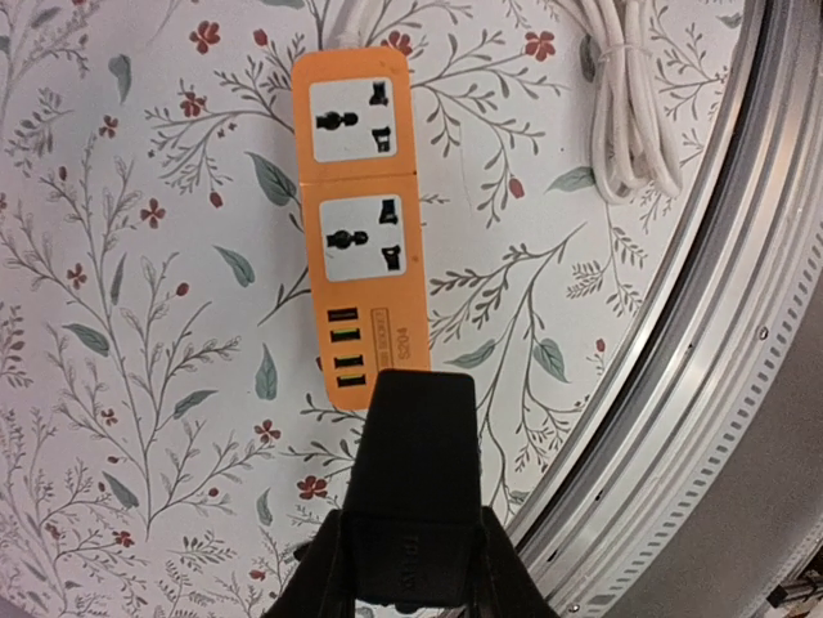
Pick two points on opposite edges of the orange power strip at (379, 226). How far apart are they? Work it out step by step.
Actual size: about 4.7 cm
Edge pixels: (306, 232), (420, 224)
Apparent size = sqrt((420 - 306)^2 + (232 - 224)^2) = 114 px
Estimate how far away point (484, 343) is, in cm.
23.0
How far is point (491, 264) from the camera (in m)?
0.22
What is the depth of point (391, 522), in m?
0.07
